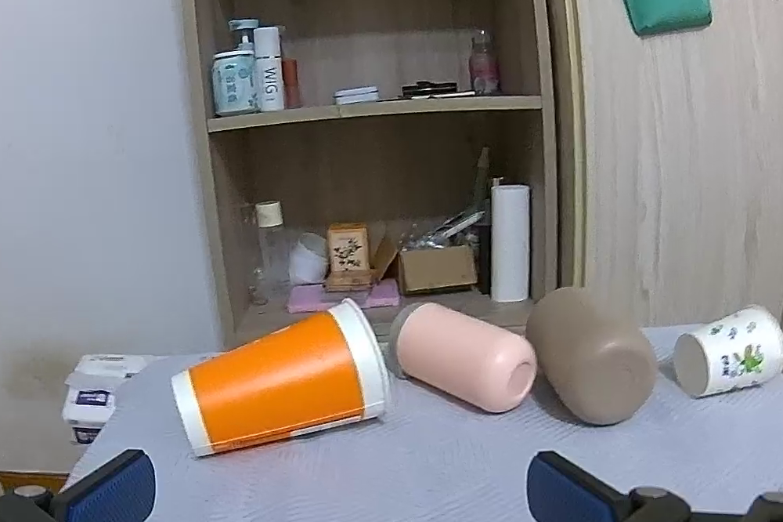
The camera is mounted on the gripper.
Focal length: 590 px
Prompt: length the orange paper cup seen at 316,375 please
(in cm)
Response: 14.0 centimeters

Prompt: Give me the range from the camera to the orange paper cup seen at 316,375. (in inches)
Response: 15.2 inches

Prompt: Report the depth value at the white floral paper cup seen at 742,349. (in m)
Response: 0.382 meters

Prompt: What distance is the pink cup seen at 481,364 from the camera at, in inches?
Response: 16.2 inches

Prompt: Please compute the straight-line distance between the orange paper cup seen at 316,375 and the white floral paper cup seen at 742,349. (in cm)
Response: 33.6 centimeters

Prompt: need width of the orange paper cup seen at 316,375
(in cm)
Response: 7.1 centimeters

